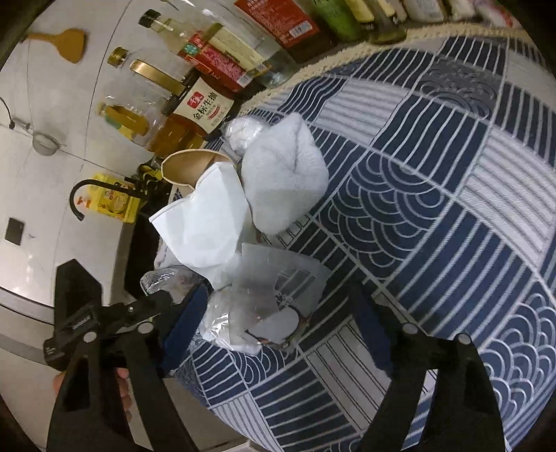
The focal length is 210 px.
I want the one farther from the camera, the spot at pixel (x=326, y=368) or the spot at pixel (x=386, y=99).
spot at pixel (x=386, y=99)
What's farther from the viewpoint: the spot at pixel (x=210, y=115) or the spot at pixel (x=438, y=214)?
spot at pixel (x=210, y=115)
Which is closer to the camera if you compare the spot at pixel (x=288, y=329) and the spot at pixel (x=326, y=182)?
spot at pixel (x=288, y=329)
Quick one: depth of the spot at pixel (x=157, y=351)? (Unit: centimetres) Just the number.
6.2
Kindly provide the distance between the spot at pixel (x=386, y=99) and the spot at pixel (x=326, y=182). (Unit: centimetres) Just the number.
10.0
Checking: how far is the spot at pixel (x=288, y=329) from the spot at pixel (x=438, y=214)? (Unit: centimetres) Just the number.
11.6
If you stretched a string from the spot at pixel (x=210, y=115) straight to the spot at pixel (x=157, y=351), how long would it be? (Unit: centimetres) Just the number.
33.2
